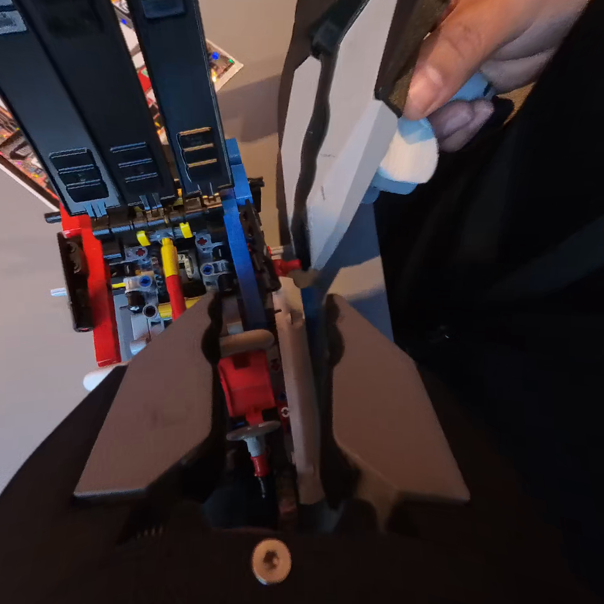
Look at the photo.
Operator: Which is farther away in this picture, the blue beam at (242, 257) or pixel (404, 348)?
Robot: Pixel (404, 348) is the more distant one.
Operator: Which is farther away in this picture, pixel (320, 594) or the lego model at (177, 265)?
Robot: The lego model at (177, 265) is the more distant one.
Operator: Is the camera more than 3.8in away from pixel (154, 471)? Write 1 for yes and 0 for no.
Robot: 0
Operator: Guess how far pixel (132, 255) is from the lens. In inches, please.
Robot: Close to 5.9in.
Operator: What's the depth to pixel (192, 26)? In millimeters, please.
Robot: Around 104mm.
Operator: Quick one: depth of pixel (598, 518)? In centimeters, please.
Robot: 15.4cm, roughly.
